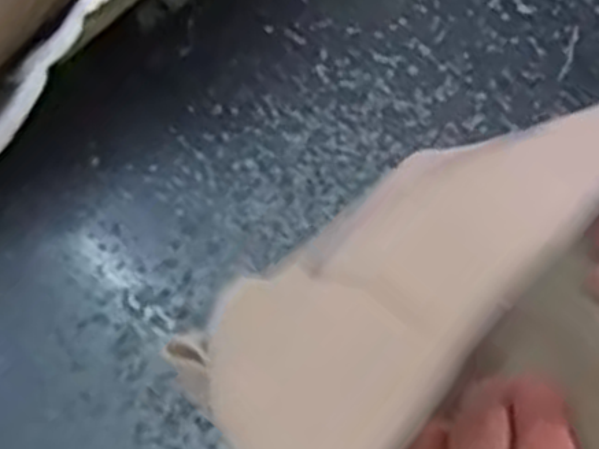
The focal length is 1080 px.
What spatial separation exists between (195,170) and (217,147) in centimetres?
1.2

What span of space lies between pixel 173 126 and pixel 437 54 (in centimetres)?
10.4

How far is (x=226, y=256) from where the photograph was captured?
386mm

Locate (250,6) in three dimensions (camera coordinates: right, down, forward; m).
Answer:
(-0.019, -0.087, 0.431)

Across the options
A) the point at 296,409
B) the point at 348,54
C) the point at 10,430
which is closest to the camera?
the point at 296,409

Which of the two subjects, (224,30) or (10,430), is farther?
(224,30)

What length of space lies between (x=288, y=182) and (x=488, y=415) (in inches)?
5.02

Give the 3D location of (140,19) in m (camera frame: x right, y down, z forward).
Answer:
(-0.066, -0.087, 0.469)

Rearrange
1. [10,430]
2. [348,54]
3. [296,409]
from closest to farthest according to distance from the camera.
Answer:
[296,409] → [10,430] → [348,54]

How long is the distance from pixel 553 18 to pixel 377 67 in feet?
0.234

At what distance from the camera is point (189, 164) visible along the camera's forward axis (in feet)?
1.330

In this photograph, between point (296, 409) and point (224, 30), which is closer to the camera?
point (296, 409)

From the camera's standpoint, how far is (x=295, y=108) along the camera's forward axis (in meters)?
0.409

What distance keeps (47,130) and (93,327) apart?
85 millimetres

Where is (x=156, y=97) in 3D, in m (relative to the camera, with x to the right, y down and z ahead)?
(-0.053, -0.048, 0.419)

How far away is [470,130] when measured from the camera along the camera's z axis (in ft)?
1.288

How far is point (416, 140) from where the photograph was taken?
39.5 centimetres

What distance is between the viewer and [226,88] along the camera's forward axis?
1.366 ft

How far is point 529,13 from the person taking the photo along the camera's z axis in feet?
1.351

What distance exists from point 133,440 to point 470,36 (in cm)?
19.3

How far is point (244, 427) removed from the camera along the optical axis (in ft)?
0.916

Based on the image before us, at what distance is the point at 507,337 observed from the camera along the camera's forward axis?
35.4 centimetres
